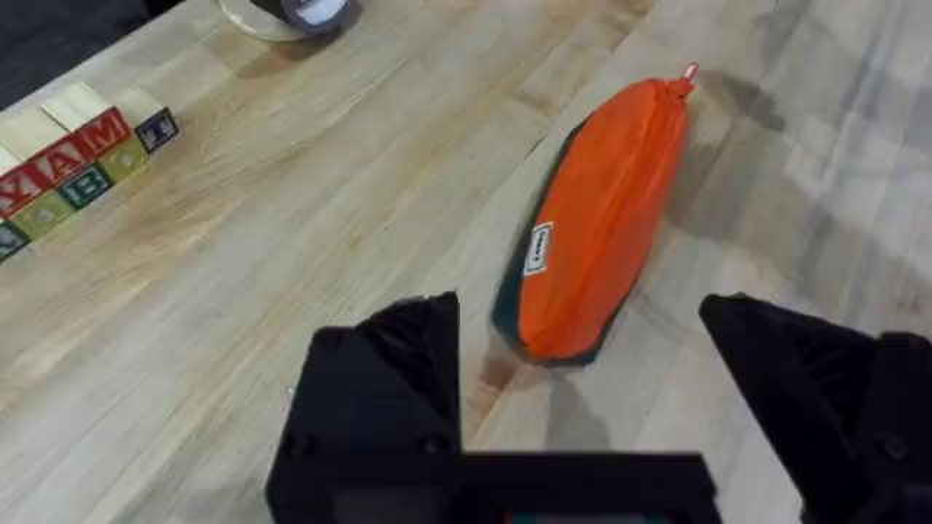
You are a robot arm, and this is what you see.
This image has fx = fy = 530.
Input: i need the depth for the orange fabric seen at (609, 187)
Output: 33.8 centimetres.
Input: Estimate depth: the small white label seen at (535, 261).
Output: 35.8 centimetres.
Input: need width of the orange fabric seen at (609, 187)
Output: 7.6 centimetres.
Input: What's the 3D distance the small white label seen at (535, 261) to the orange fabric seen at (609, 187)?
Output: 6.8 centimetres.
